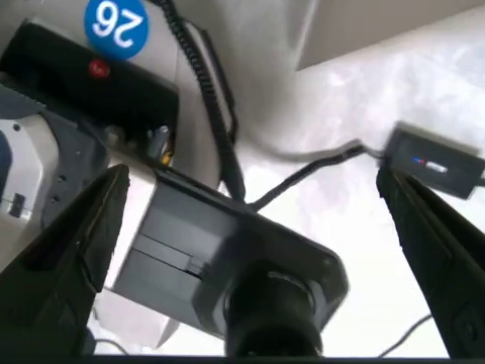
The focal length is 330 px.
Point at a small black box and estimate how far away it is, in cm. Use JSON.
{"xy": [435, 161], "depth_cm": 70.4}
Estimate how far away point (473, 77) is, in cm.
69.6
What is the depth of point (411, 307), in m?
0.852
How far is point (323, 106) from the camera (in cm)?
74.0
